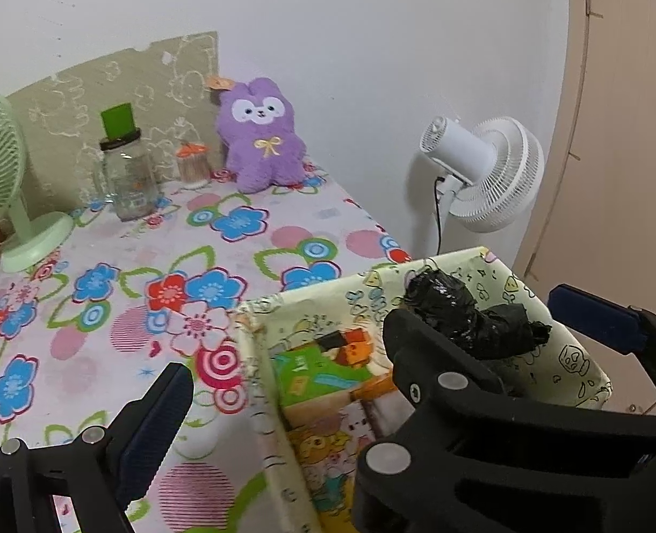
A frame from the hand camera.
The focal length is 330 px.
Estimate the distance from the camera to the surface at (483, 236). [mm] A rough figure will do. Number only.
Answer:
1099
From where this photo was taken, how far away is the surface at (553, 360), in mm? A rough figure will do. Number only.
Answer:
176
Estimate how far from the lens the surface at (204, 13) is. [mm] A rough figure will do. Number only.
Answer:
431
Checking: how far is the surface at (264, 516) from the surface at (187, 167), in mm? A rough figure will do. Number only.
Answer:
526
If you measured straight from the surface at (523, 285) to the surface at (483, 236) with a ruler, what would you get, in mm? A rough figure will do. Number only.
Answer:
995
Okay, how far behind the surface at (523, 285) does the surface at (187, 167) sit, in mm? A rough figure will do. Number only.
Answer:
315
